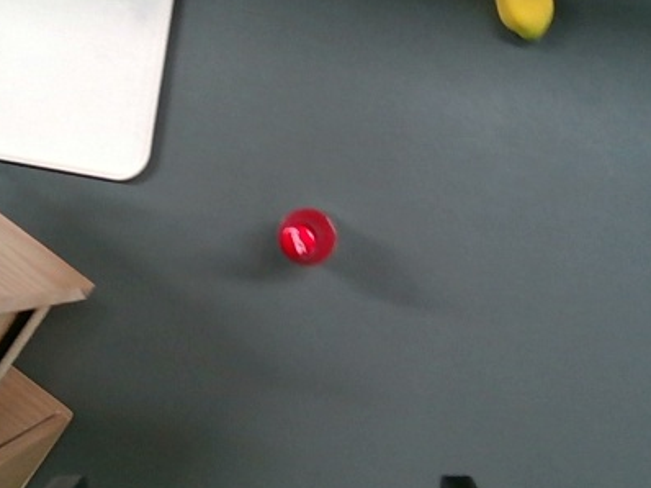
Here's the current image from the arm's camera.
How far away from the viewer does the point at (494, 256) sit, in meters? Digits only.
0.670
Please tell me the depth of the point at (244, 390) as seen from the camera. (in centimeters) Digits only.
68.8
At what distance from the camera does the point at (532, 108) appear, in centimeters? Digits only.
66.2
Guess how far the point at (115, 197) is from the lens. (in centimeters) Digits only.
68.3
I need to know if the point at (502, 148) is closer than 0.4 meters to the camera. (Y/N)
N
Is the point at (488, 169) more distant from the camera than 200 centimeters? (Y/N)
N
